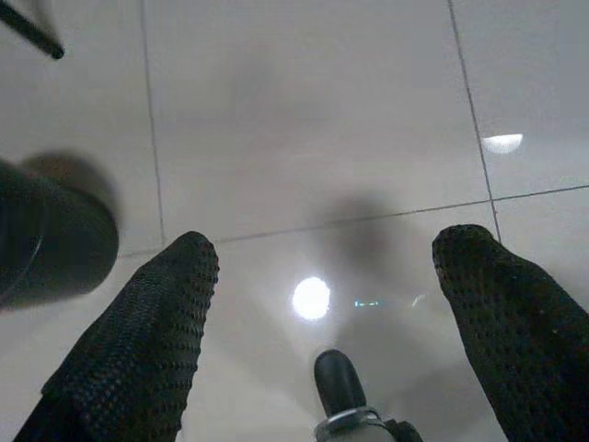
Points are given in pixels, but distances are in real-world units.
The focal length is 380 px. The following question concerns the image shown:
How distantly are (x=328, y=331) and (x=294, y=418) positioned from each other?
0.476 feet

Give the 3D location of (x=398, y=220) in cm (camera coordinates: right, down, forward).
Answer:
(16.5, -0.1, 60.2)

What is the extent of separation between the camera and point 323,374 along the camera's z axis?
0.56 m

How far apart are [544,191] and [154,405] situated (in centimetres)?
68.0

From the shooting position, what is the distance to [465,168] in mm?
604

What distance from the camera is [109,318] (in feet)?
0.21

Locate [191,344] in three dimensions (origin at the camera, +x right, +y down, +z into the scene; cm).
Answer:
(-2.2, 2.6, 7.8)

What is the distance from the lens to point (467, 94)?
2.016ft

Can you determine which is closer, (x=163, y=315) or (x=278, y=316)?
(x=163, y=315)

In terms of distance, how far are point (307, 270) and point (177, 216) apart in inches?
9.68

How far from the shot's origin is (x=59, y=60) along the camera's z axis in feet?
2.35

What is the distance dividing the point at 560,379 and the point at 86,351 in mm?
73

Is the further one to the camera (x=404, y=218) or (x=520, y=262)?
(x=404, y=218)

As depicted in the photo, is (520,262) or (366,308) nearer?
(520,262)

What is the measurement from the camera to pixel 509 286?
0.228 ft

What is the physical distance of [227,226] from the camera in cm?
63.1

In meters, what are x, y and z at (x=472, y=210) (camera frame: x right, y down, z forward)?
(0.285, -0.017, 0.597)

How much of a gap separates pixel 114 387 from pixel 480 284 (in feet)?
0.23

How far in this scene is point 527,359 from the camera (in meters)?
0.06

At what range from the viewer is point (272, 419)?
588 mm

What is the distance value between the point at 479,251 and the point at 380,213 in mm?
533
